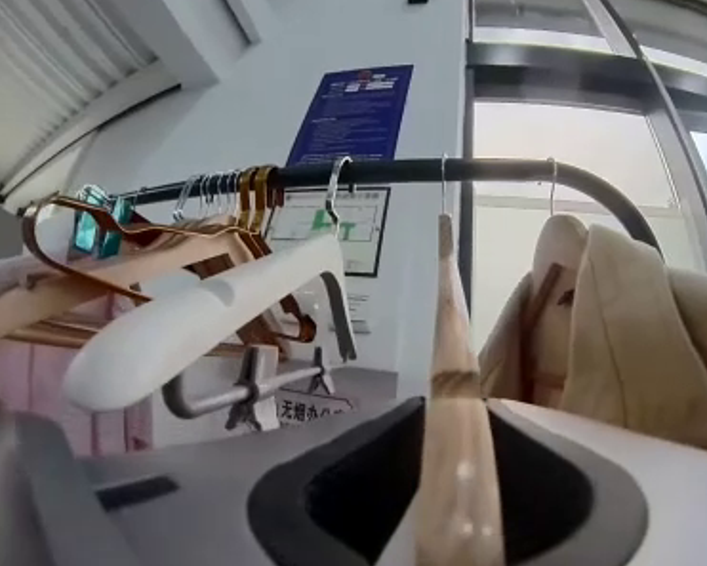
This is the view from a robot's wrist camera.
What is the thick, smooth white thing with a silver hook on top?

A clothes hanger

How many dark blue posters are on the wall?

Just one

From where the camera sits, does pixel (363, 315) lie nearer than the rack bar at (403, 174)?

No

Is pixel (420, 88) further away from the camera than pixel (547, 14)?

No

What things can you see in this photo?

Various clothes hangers on a dark rail, a beige garment, a pink garment, posters and signs on the wall, and a large window.

